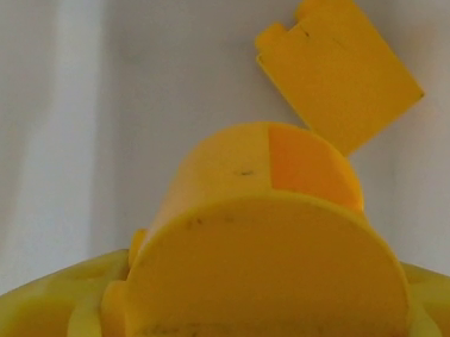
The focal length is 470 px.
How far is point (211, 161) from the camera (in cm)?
7.2
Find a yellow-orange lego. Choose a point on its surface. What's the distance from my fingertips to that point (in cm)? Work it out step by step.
Where the fingertips would meet: at (251, 281), depth ~ 9.3 cm
Yellow-orange lego: at (332, 66), depth ~ 13.0 cm
Ahead = object depth - fingertip depth = 13.0 - 9.3 = 3.7 cm
Right of the fingertips ~ 2.3 cm
Down from the fingertips ~ -4.6 cm
Straight-line distance = sqrt(ahead**2 + right**2 + down**2) = sqrt(3.7**2 + 2.3**2 + (-4.6)**2) = 6.3 cm
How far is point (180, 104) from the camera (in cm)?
16.3
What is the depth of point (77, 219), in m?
0.139
